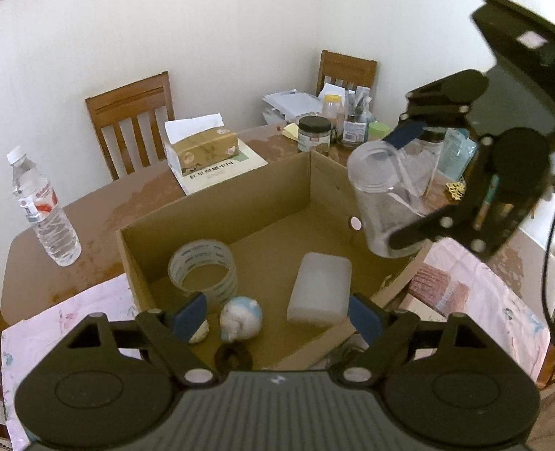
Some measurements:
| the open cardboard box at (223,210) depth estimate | 0.346 m |
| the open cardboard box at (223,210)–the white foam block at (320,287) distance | 0.158 m |
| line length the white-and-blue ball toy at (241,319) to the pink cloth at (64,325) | 0.265 m |
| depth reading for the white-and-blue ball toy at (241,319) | 0.260 m |
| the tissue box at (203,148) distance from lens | 0.492 m |
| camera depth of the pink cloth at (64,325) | 0.268 m |
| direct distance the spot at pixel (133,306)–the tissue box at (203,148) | 0.318 m |
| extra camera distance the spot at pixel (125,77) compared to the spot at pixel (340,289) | 0.608 m |
